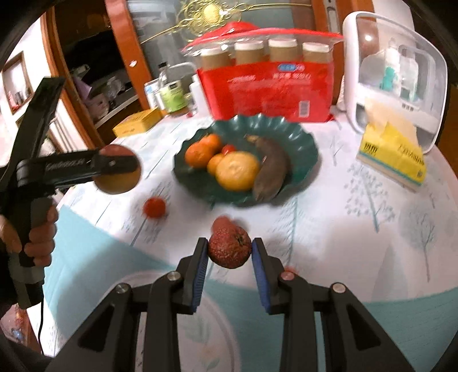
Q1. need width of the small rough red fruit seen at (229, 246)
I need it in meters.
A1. Somewhere near 0.029 m.

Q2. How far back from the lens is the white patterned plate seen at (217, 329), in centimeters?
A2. The white patterned plate seen at (217, 329) sits about 13.6 cm away.

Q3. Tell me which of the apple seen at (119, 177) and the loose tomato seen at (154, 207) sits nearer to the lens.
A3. the apple

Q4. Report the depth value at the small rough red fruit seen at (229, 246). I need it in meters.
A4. I'd say 0.109 m.

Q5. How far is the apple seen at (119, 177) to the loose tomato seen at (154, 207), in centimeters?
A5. 7.6 cm

